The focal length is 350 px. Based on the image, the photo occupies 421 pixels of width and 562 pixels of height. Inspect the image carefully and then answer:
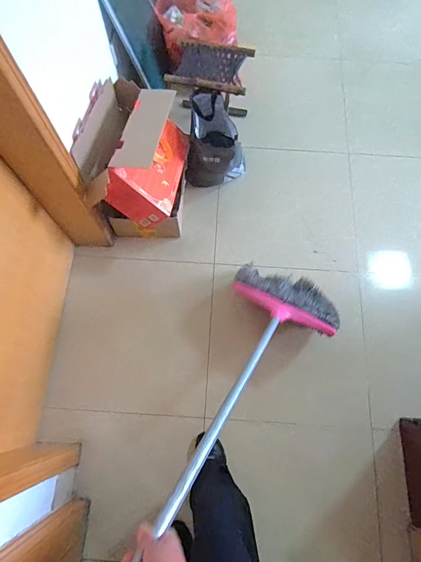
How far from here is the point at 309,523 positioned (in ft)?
3.944

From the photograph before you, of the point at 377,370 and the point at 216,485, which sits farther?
the point at 377,370

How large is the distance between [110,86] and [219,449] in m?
1.277

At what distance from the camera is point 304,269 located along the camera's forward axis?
53.91 inches

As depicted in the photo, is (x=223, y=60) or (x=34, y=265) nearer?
(x=34, y=265)

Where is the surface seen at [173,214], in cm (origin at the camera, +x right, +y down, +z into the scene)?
(-13.4, -23.8, 125.1)

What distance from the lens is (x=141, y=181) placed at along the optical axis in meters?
1.121

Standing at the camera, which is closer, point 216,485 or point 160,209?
point 216,485

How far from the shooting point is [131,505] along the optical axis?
1104mm

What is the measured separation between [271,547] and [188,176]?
54.62 inches

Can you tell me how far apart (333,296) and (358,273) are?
0.462 ft

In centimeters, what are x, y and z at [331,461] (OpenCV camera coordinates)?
(43.0, 64.0, 123.7)

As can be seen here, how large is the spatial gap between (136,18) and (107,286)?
3.712ft

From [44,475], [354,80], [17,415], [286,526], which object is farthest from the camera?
[354,80]

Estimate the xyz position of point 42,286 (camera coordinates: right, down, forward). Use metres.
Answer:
(-0.516, 0.016, 1.069)

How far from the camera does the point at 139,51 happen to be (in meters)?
1.384

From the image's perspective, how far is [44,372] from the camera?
1144 mm

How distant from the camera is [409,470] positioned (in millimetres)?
1135

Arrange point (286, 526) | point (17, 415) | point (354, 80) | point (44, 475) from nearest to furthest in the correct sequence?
point (44, 475)
point (17, 415)
point (286, 526)
point (354, 80)

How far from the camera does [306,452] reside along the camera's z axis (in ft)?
4.196

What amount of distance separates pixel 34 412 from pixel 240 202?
1104 mm

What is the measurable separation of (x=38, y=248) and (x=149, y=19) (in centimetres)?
116.3

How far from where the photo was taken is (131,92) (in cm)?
124.2
